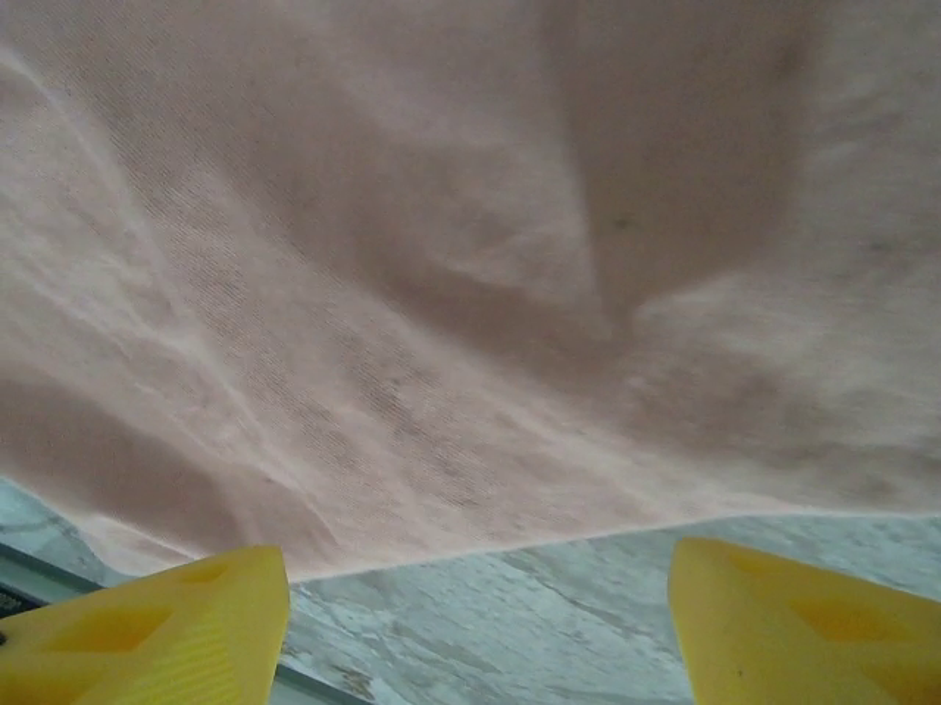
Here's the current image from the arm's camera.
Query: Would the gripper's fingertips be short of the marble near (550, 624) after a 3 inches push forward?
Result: no
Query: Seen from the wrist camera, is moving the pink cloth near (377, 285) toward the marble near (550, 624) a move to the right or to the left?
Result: right
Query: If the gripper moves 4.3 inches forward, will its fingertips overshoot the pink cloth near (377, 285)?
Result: yes
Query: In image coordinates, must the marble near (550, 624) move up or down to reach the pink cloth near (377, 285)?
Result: up
